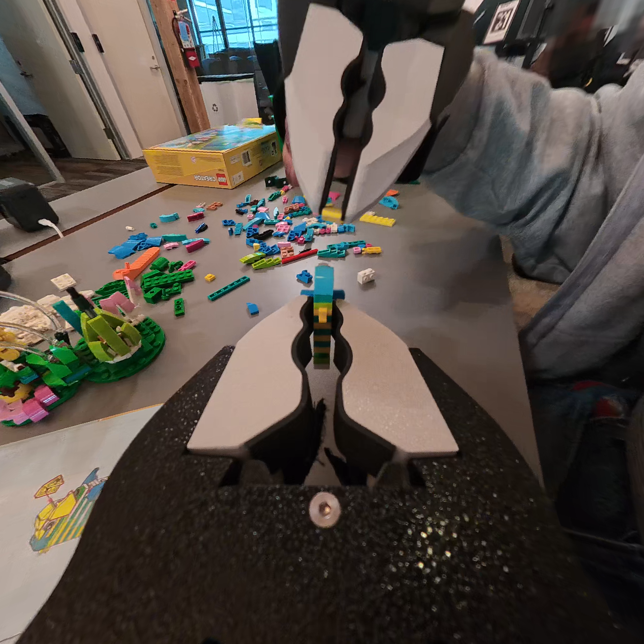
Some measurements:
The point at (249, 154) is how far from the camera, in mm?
535 millimeters
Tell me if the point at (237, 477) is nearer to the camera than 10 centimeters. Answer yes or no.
yes
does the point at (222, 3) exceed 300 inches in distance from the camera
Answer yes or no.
no
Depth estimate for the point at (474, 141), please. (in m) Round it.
0.22 meters
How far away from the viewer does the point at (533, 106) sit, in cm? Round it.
22 centimeters
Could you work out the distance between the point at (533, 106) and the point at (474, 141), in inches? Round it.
2 inches
